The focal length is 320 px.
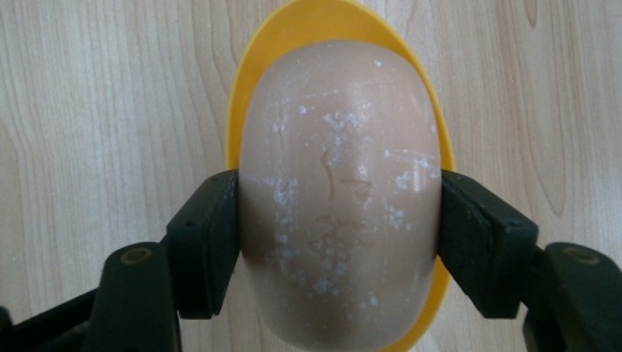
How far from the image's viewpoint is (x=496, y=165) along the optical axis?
0.168m

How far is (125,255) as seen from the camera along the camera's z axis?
2.63 inches

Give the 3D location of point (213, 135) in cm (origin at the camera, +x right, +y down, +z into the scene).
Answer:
(-4.9, -2.1, 16.3)

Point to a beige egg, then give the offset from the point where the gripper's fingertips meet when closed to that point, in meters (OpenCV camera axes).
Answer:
(341, 213), offset (-0.002, 0.000, -0.038)

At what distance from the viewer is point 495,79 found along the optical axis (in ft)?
0.557

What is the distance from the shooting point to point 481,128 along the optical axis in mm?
169

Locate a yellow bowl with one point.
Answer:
(311, 21)

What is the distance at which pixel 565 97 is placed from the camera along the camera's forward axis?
16.9cm

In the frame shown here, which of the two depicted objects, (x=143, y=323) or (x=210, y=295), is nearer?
(x=143, y=323)

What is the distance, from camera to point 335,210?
0.074 meters

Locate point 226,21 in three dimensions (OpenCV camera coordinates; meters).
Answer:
(-0.044, -0.082, 0.167)

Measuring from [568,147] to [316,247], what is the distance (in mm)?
167

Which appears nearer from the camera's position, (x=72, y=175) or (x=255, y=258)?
(x=255, y=258)

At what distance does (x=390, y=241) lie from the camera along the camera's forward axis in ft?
0.252

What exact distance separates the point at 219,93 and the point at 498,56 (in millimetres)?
150

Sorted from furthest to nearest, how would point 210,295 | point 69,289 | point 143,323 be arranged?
point 69,289 → point 210,295 → point 143,323

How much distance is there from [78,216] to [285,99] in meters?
0.146

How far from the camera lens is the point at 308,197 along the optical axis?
0.246 ft

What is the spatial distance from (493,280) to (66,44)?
8.41 inches
